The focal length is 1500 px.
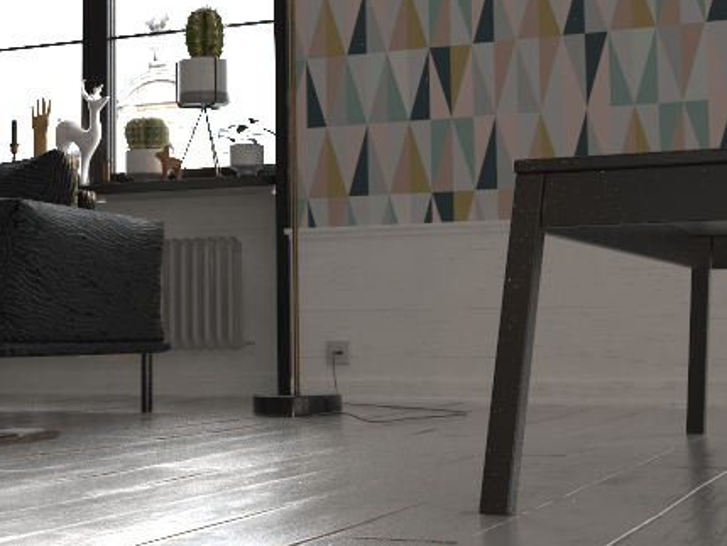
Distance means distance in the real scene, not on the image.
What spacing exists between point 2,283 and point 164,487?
1.61 metres

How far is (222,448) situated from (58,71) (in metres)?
40.0

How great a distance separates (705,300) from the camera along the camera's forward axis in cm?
340

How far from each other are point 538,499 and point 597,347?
277 centimetres

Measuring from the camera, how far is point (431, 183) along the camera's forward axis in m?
5.06

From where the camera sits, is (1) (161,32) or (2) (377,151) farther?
(1) (161,32)

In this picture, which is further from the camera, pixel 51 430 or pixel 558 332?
pixel 558 332

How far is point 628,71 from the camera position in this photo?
4.84 m

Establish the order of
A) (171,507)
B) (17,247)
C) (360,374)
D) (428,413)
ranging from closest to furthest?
(171,507)
(17,247)
(428,413)
(360,374)

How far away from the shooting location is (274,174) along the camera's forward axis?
5.26m

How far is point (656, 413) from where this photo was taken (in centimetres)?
435

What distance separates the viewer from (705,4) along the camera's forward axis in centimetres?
476

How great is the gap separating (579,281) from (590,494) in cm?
273

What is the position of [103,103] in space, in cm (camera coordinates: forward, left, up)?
(562, 99, 64)

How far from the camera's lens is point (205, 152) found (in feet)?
131

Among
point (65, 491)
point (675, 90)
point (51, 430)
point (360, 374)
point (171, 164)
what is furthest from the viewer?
point (171, 164)

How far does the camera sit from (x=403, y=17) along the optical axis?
5.12 m

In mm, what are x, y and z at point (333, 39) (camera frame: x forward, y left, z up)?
(5205, 103, 816)

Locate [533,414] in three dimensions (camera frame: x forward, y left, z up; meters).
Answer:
(4.19, -0.46, -0.39)

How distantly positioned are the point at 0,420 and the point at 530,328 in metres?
2.47

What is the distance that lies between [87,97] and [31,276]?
1.97m

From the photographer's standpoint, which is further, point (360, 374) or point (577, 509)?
point (360, 374)

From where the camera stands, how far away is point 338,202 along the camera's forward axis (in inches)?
204
